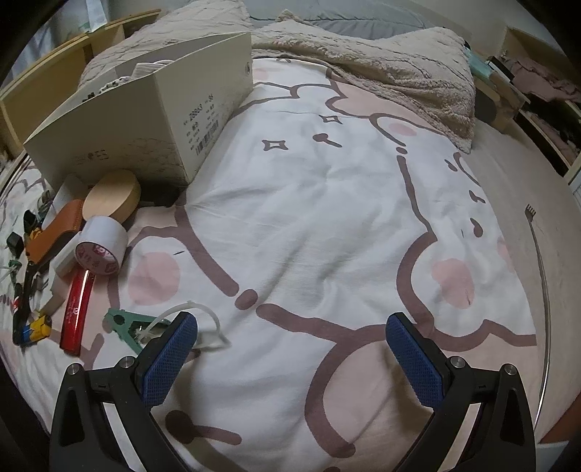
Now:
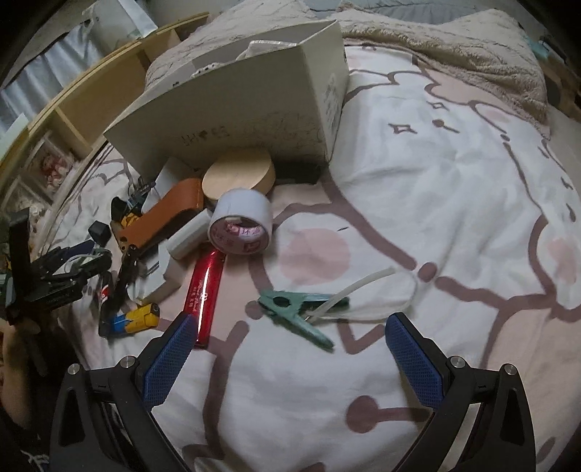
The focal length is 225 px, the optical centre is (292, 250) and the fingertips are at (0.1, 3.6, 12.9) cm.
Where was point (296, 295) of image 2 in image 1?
[130, 314]
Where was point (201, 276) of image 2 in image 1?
[75, 293]
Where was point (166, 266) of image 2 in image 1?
[52, 282]
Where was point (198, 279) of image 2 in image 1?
[73, 295]
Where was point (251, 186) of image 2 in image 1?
[111, 212]
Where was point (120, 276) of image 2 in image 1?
[24, 289]
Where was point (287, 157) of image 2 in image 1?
[155, 179]
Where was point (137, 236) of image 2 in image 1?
[36, 252]
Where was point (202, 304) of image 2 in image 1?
[74, 317]
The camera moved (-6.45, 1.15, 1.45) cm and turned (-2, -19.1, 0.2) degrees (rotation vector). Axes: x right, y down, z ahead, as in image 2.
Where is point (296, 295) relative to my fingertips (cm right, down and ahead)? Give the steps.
In image 1: (130, 314)
Lens distortion: too large to triangulate
Depth: about 13.0 cm
Right of the camera = (x - centre x) * depth / focal length = (296 - 292) * 13.0 / 225 = 0.2 cm
Down from the camera = (y - centre y) * depth / focal length = (295 - 250) * 13.0 / 225 = 2.6 cm
From the fingertips = (right, down, depth) - fingertips = (0.2, 2.6, 13.0) - (0.1, 3.6, 12.9) = (0.1, -1.0, 0.1) cm
If I closed now, would that point be between the fingertips? yes
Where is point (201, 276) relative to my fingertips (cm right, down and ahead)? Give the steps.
In image 1: (75, 293)
Lens distortion: too large to triangulate
Depth: about 15.8 cm
Right of the camera: about -6.8 cm
Down from the camera: about 2.0 cm
From the fingertips = (right, down, depth) - fingertips = (-6.8, 2.0, 15.8) - (0.1, 3.6, 12.9) = (-6.9, -1.6, 2.9) cm
If I closed now, would that point be between the fingertips? no
